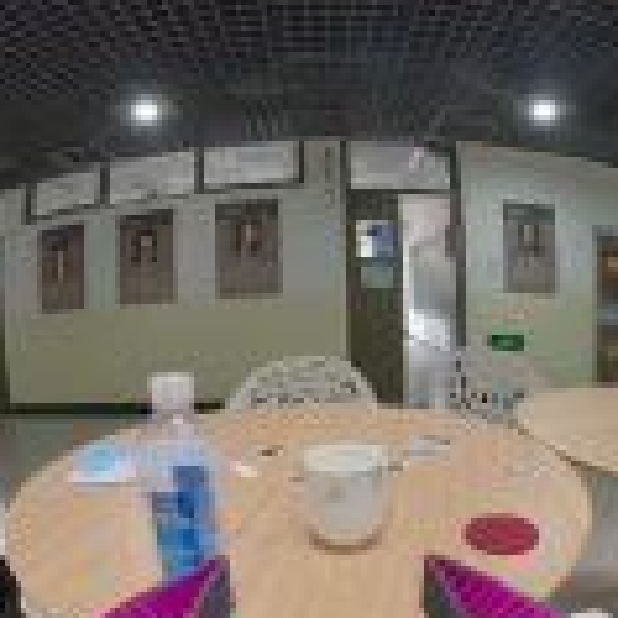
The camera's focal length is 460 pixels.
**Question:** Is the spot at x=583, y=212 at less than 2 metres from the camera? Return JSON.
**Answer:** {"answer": false}

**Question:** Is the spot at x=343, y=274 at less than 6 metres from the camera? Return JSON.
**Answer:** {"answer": true}

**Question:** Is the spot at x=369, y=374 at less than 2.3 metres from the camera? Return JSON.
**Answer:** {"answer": false}

